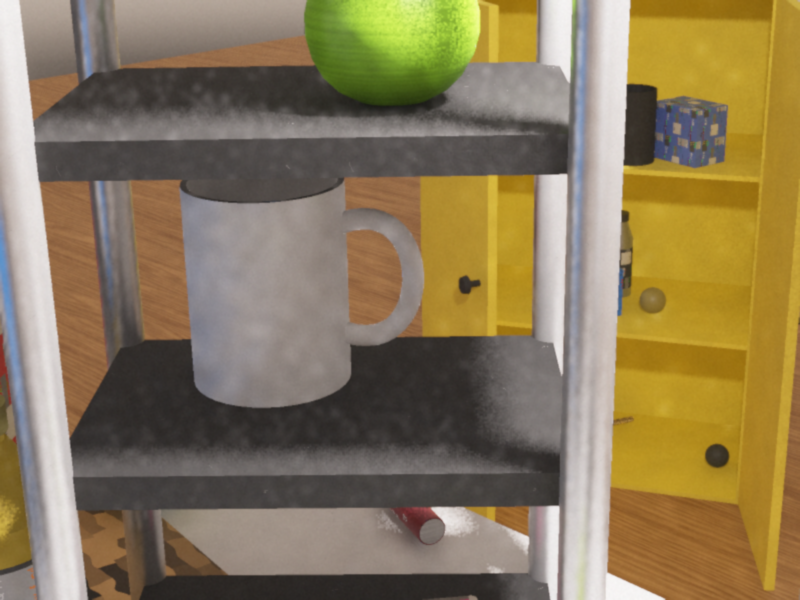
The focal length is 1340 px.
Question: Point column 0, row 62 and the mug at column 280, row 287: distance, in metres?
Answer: 0.16 m

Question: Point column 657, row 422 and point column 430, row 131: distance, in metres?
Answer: 1.95 m

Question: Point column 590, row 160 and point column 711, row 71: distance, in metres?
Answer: 1.77 m

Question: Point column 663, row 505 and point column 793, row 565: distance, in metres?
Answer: 0.24 m

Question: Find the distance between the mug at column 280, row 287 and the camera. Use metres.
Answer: 0.59 m

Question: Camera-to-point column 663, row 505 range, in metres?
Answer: 2.12 m

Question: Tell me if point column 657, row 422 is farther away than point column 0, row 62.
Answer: Yes

